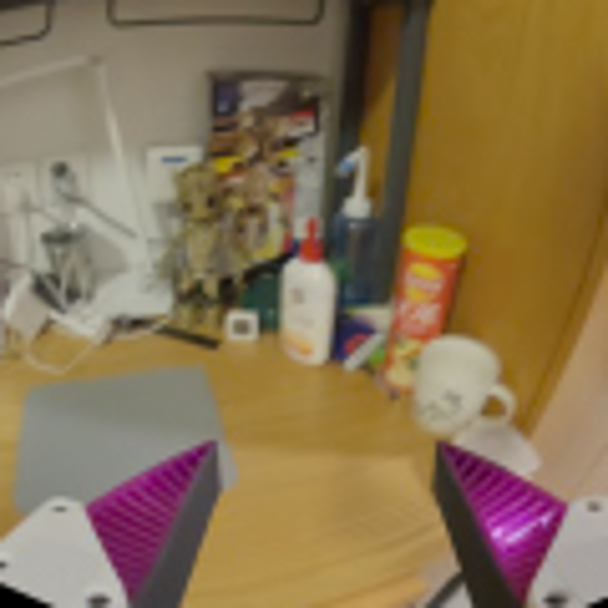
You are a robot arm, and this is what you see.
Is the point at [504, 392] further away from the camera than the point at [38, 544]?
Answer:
yes
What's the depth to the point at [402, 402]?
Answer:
56.2 centimetres
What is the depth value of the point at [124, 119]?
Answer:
63.3 centimetres
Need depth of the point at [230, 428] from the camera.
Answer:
51.5 centimetres
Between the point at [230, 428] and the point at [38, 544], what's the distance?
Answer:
44.6 centimetres
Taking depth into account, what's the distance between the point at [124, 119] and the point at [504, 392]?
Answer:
68.1 centimetres
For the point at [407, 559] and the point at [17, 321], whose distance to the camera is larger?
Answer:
the point at [17, 321]
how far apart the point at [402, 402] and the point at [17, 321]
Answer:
58.0 centimetres
